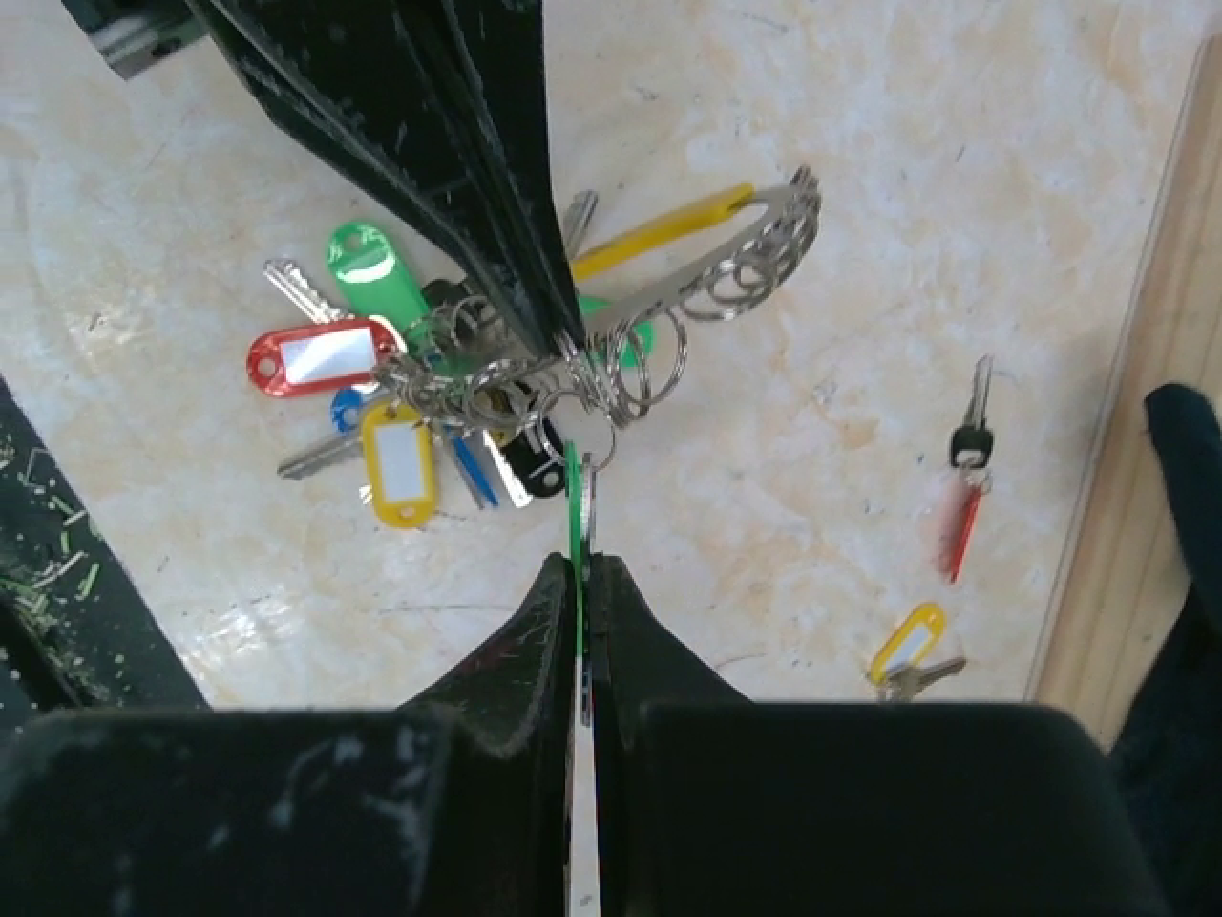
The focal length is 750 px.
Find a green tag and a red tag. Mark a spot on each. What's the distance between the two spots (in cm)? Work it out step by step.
Green tag: at (375, 281), depth ≈ 25.0 cm
Red tag: at (316, 358), depth ≈ 25.1 cm
Difference across the image ≈ 3.2 cm
Depth difference = 25.1 − 25.0 = 0.1 cm
Distance = √(difference across the image² + depth difference²) = √(3.2² + 0.1²) = 3.2 cm
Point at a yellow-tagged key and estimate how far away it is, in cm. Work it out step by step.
Position in the image: (396, 444)
Edges: (393, 406), (404, 526)
Span in the image = √((404 − 393)² + (526 − 406)²) = 121 px
True span ≈ 4.4 cm
Distance = focal length × true span / span in the image = 750 × 4.4 / 121 = 27.3 cm
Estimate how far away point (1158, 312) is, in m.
0.351
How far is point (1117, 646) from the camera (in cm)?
35.0
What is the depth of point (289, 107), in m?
0.147
